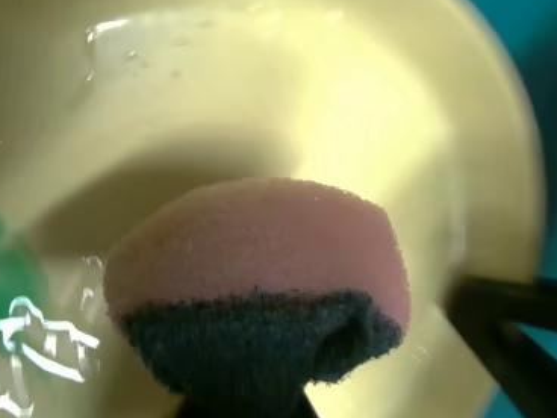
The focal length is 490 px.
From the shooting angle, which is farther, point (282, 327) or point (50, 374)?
point (50, 374)

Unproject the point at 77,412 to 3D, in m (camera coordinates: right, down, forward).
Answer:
(-0.046, 0.046, 0.108)

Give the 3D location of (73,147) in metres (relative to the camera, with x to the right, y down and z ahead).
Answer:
(-0.040, -0.012, 0.093)

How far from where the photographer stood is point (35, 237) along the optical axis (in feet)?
0.309

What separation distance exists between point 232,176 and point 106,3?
0.043 metres

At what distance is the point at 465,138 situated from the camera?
140 mm

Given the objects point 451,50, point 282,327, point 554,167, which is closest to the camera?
point 282,327

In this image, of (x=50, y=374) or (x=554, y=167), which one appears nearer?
(x=50, y=374)

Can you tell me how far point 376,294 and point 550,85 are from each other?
0.106 m

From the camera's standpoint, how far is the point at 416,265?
145 mm

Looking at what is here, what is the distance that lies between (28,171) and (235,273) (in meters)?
0.049

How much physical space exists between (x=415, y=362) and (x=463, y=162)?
6.4cm

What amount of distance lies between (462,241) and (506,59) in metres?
0.052

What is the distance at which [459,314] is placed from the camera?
155 millimetres

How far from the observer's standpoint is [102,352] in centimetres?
10.6

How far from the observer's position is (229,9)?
9.7 centimetres

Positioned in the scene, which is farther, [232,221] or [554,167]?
[554,167]

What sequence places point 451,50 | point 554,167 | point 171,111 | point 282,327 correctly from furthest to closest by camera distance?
point 554,167 > point 451,50 > point 171,111 > point 282,327

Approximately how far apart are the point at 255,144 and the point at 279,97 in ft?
0.038

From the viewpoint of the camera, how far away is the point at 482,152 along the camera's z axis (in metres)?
0.145

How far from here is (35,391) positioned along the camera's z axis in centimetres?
10.3

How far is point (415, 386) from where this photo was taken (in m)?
0.158

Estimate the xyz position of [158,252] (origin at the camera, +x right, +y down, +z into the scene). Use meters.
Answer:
(-0.018, 0.007, 0.074)
